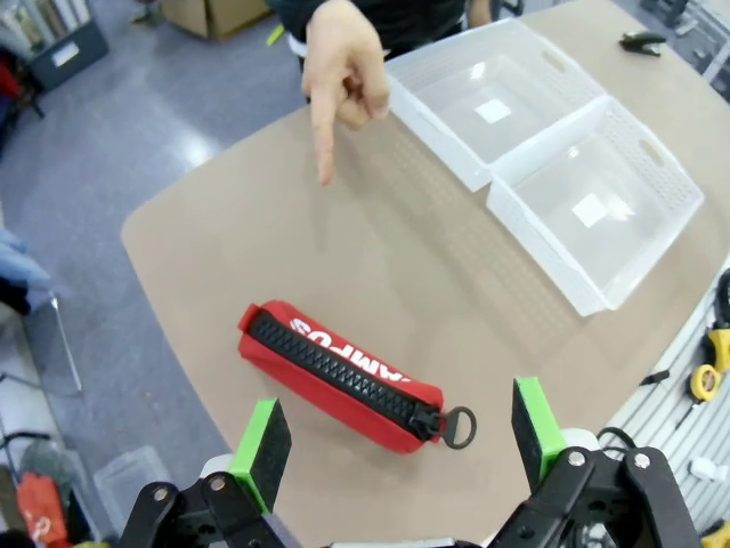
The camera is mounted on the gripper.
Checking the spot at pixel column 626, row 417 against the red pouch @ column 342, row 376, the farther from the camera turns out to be the spot at pixel column 626, row 417.
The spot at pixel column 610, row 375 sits 18 inches from the camera.
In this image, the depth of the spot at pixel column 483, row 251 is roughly 20 inches.
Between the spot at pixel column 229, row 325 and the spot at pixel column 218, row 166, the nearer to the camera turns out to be the spot at pixel column 229, row 325.
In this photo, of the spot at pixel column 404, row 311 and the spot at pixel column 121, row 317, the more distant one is the spot at pixel column 121, row 317.
